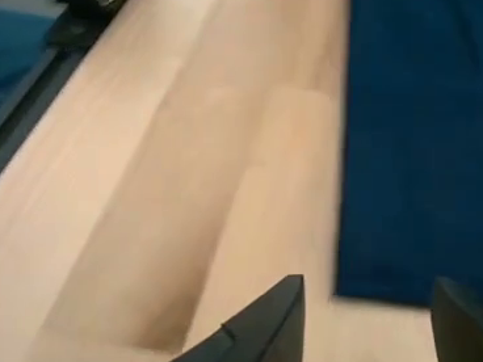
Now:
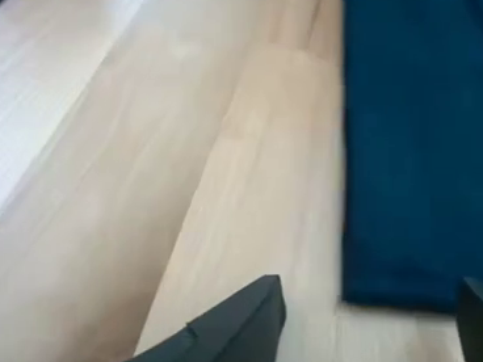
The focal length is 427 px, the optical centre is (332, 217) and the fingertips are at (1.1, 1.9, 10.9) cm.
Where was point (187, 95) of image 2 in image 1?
[223, 131]
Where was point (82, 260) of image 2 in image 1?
[150, 264]
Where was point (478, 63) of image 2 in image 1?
[461, 91]
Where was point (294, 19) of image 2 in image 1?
[307, 61]
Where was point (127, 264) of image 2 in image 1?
[181, 267]
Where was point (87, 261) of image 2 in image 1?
[153, 265]
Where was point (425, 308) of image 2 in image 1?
[402, 302]
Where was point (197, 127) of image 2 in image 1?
[231, 158]
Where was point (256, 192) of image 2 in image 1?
[276, 208]
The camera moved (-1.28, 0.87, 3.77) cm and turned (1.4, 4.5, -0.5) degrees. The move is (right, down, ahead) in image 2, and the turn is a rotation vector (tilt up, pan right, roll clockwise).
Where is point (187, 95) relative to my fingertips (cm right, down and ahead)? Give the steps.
Same point in image 1: (223, 131)
Lens distortion: small
Without the rotation = (223, 131) rotated by (-1.4, -4.5, 0.5) degrees = (188, 139)
Disparity in y = 139 − 95 = 44 px
Pixels from centre = 139 − 217 = -78 px
Depth = (focal length × move down − pixels from centre × move ahead) ÷ disparity = (427 × 0.87 − (-78) × 3.77) ÷ 44 = (371.49 − (-294.06)) ÷ 44 = 665.55 ÷ 44 = 15.1 cm
Right of the camera = (x − centre x) × depth ÷ focal length = (187 − 332) × 15.1 ÷ 427 = -5.1 cm
Down from the camera = (y − centre y) × depth ÷ focal length = (95 − 217) × 15.1 ÷ 427 = -4.3 cm
From the fingertips = (right, down, depth) − fingertips = (-5.1, -4.3, 15.1) − (1.1, 1.9, 10.9) = (-6.2, -6.2, 4.2) cm
Would closing now pinch that exact spot? no
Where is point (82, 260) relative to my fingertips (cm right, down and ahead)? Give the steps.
Same point in image 1: (150, 264)
Lens distortion: small
Without the rotation = (150, 264) rotated by (-1.4, -4.5, 0.5) degrees = (108, 275)
Disparity in x = 108 − 82 = 26 px
Pixels from centre = 108 − 332 = -224 px
Depth = (focal length × move right − pixels from centre × move ahead) ÷ disparity = (427 × (-1.28) − (-224) × 3.77) ÷ 26 = (-546.56 − (-844.48)) ÷ 26 = 297.92 ÷ 26 = 11.5 cm
Right of the camera = (x − centre x) × depth ÷ focal length = (82 − 332) × 11.5 ÷ 427 = -6.7 cm
Down from the camera = (y − centre y) × depth ÷ focal length = (260 − 217) × 11.5 ÷ 427 = 1.2 cm
From the fingertips = (right, down, depth) − fingertips = (-6.7, 1.2, 11.5) − (1.1, 1.9, 10.9) = (-7.8, -0.7, 0.6) cm
Would closing now pinch that exact spot? no
